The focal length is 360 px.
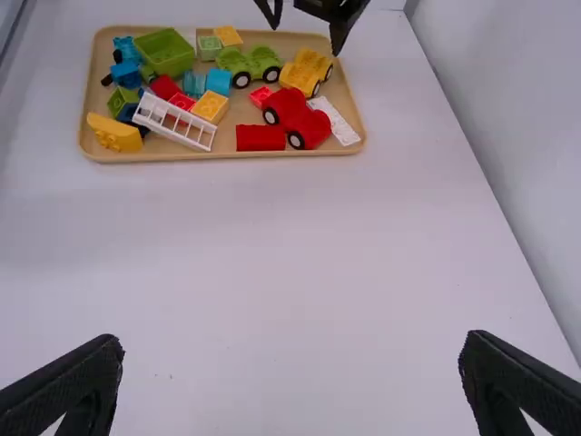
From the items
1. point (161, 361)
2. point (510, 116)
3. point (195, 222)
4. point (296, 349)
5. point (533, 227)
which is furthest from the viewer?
point (510, 116)

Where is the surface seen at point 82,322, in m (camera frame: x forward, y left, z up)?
(0.339, 0.202, -0.097)

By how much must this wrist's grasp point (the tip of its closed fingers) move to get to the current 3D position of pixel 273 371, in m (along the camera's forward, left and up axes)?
(0.250, 0.018, -0.110)

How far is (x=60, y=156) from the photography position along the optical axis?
427 millimetres

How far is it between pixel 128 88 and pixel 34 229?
0.222m

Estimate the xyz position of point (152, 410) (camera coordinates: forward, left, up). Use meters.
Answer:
(0.313, 0.123, -0.167)

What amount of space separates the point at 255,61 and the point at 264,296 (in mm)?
355

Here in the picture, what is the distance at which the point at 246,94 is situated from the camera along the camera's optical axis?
0.526 meters

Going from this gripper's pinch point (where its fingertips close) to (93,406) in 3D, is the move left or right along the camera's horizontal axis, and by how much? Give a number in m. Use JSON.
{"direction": "left", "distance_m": 0.047}

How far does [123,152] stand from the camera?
0.437m

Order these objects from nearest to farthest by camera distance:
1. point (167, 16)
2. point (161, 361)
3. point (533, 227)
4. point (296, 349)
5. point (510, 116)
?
point (161, 361), point (296, 349), point (533, 227), point (510, 116), point (167, 16)

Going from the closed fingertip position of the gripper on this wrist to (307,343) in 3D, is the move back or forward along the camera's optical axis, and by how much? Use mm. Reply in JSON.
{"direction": "forward", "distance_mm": 268}

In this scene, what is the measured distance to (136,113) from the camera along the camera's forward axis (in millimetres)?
416

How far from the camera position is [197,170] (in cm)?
44.9

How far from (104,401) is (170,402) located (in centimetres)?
26.8

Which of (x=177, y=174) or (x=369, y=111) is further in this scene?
(x=369, y=111)

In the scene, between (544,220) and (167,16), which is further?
(167,16)

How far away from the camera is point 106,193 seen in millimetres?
413

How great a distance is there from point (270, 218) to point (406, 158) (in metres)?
0.229

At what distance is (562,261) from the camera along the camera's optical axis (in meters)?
0.439

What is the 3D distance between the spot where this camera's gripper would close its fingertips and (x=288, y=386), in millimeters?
274

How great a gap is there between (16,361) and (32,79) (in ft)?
1.234

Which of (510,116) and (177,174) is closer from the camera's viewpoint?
(177,174)

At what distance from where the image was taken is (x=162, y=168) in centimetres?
44.2

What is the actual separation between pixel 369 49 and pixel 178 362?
23.45 inches

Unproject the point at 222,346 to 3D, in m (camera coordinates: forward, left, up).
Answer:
(0.349, 0.068, -0.122)

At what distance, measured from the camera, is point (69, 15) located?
559mm
